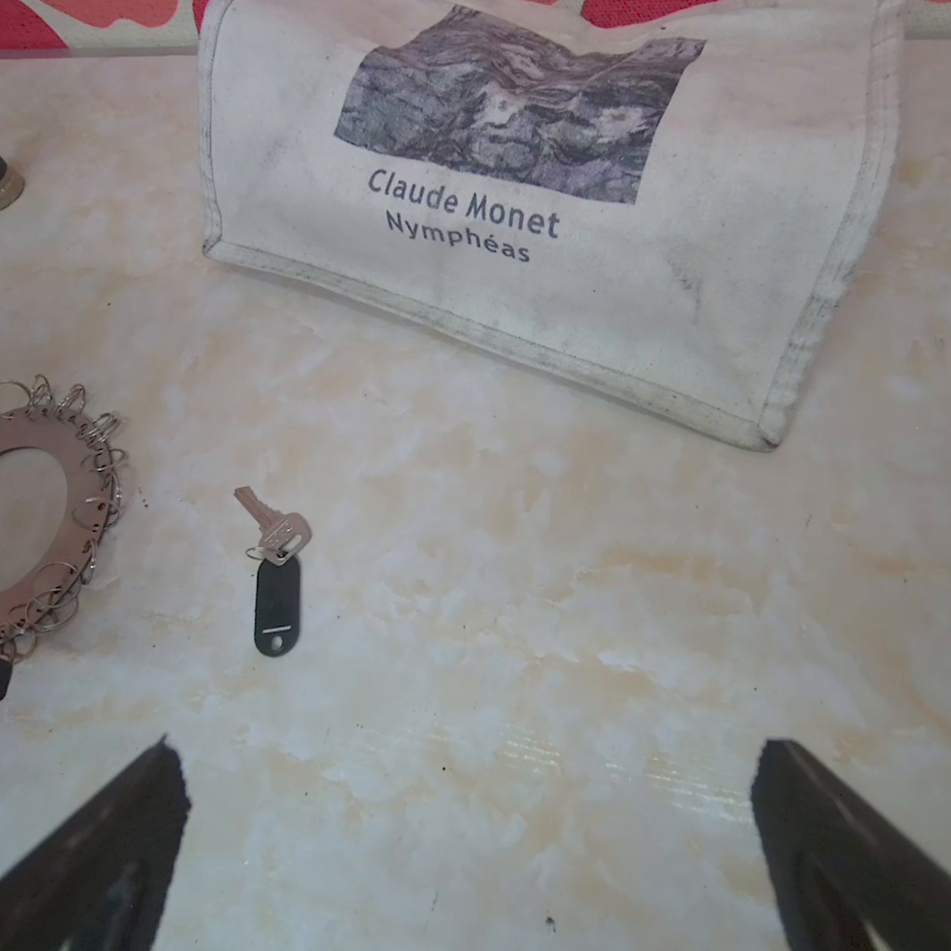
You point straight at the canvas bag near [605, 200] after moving 0.07 meters right and 0.05 meters up.
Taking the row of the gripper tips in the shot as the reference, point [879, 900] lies below it.
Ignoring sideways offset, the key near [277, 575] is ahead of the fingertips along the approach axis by 0.18 meters.
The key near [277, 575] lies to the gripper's left.
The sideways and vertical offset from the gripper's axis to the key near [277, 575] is 0.09 meters left and 0.11 meters down.
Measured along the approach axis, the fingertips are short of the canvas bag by 0.23 meters.
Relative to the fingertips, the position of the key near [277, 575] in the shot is higher.
